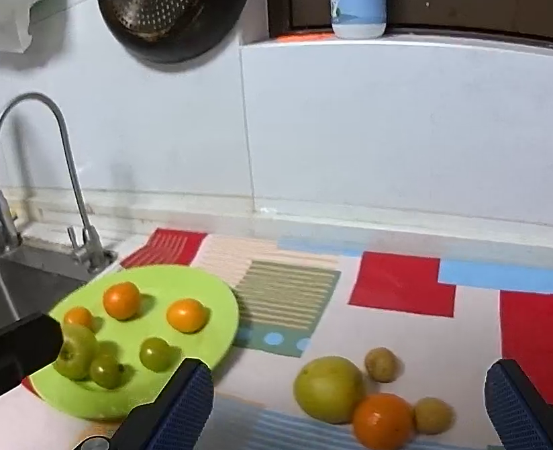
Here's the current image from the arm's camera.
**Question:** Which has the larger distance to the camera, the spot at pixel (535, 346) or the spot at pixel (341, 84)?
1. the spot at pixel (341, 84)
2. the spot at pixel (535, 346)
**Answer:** 1

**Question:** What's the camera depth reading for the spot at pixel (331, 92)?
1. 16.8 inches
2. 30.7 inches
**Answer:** 1

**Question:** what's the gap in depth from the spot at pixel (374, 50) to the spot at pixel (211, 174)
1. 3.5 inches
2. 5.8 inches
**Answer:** 2

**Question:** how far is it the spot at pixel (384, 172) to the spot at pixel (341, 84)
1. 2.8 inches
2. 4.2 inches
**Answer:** 2

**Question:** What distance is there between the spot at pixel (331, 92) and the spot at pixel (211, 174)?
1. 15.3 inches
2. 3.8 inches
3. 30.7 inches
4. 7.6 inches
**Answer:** 4

